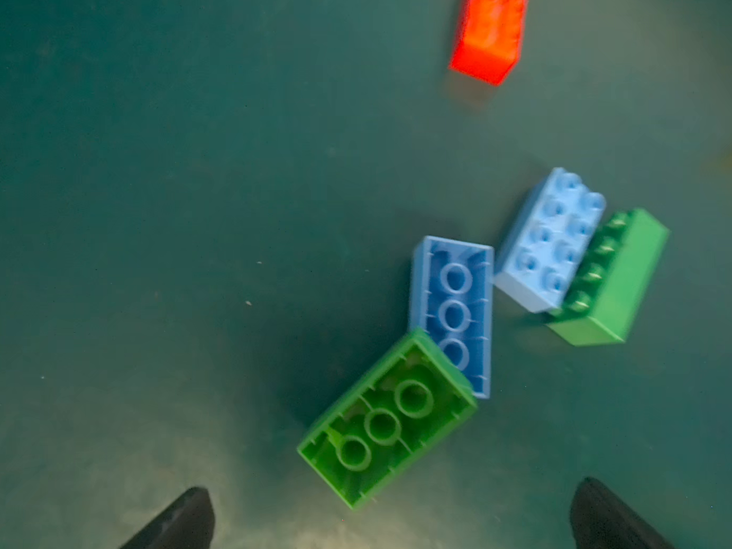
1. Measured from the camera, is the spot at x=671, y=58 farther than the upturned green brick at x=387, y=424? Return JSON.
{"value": true}
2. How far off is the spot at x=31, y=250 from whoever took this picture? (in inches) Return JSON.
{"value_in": 6}
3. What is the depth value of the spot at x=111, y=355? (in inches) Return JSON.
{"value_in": 6}
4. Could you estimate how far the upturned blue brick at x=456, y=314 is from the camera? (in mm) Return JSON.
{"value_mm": 159}
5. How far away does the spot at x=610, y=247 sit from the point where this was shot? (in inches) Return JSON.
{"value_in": 7}
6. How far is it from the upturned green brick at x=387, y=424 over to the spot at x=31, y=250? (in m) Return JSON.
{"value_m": 0.16}
